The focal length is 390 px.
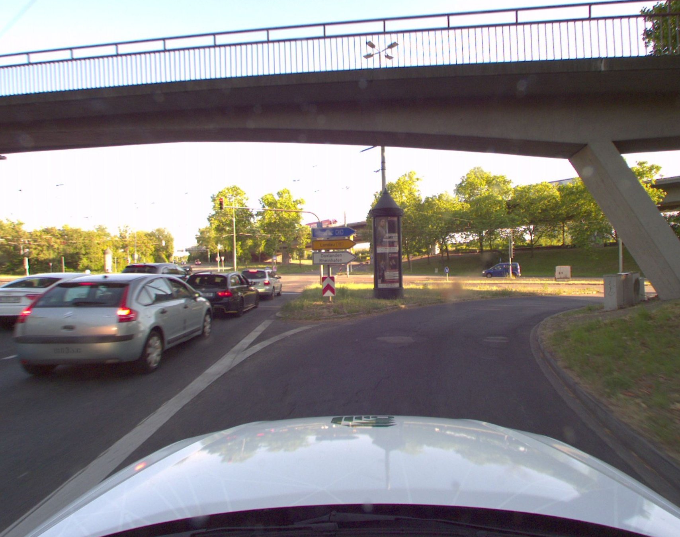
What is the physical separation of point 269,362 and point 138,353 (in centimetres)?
198

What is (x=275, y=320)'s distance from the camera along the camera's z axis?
1148cm

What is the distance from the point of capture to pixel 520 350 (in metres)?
7.64

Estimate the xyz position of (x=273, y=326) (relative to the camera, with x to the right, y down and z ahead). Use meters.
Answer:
(-1.79, 1.55, 10.60)

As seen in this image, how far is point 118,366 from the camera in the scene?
17.9 feet

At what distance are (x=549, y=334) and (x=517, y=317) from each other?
504cm

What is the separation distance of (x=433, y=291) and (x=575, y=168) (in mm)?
13330

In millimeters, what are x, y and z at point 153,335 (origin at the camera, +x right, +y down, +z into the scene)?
(-2814, 1009, 5993)

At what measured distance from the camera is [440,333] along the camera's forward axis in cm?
974

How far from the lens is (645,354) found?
5.57 m

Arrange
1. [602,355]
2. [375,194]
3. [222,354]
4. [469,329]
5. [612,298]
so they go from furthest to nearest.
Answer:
1. [375,194]
2. [612,298]
3. [469,329]
4. [222,354]
5. [602,355]

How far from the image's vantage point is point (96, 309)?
548 cm

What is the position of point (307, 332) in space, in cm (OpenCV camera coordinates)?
(-78, 156, 963)

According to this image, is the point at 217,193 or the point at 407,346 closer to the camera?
the point at 407,346

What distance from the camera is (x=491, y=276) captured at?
145 feet

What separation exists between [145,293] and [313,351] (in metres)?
3.13

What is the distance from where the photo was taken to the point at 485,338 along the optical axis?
900 centimetres

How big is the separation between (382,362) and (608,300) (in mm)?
9193

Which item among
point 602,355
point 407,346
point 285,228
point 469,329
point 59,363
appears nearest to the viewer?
point 59,363

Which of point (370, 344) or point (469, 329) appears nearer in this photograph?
point (370, 344)

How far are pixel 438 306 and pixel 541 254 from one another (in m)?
63.0

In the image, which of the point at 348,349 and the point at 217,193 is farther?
the point at 217,193

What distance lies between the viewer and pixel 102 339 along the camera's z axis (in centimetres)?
534
